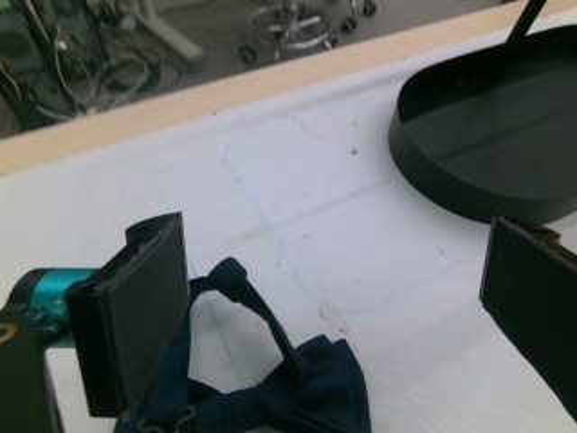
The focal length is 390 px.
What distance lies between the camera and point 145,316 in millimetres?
77

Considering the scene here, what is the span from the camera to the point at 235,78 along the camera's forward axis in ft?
1.307

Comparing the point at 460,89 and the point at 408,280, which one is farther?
the point at 460,89

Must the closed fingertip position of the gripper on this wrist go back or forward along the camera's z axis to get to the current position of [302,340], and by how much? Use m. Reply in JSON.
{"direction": "forward", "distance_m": 0.101}

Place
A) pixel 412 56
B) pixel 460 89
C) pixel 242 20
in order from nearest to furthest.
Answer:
1. pixel 460 89
2. pixel 412 56
3. pixel 242 20

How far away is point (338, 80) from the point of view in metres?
0.363

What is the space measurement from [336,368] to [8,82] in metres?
1.400

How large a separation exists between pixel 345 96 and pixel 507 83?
0.155m

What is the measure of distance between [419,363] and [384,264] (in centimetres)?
6.2

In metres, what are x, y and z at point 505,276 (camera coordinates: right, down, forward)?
(0.052, 0.014, 0.091)

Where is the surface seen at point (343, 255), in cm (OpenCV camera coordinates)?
(3.5, 2.4, 24.7)

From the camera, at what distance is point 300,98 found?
346mm

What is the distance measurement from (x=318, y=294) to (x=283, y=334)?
0.149ft

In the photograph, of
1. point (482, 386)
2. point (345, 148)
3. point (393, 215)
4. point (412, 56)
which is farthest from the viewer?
point (412, 56)

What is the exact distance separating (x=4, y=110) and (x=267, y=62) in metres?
0.908

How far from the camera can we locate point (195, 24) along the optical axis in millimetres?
1737

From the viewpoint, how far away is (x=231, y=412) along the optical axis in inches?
6.98

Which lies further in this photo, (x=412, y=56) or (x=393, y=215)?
(x=412, y=56)

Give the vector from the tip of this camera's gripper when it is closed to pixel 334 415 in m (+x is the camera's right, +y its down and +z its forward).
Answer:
(0.009, 0.084, 0.065)

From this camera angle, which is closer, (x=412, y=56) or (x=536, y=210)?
(x=536, y=210)

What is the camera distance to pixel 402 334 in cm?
21.5

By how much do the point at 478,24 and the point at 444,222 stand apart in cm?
33.6

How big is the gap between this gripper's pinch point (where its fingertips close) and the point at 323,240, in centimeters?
14.1

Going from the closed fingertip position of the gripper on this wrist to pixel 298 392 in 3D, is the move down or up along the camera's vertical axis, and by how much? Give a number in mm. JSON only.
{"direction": "down", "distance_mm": 74}

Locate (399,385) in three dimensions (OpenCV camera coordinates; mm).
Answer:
(57, 86, 199)

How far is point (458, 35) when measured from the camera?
1.470 ft

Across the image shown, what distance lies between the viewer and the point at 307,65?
1.348ft
